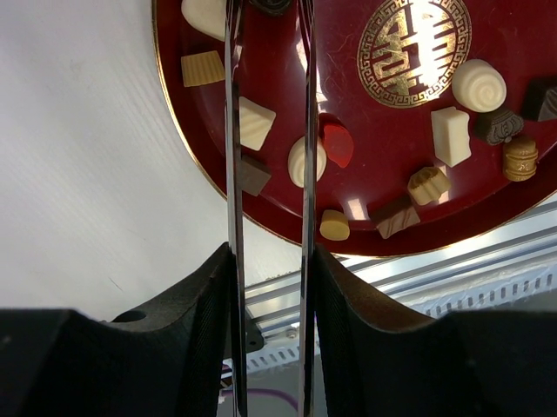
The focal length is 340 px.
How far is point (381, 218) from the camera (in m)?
0.267
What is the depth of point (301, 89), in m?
0.219
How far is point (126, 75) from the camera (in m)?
0.211
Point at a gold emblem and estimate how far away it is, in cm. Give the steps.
Position in the image: (413, 48)
Opposite edges: (357, 54), (466, 54)
Span in the image = 466 - 357 = 109 px
Actual span: about 6.9 cm
Distance = focal length * actual span / span in the image = 340 * 6.9 / 109 = 21.5 cm
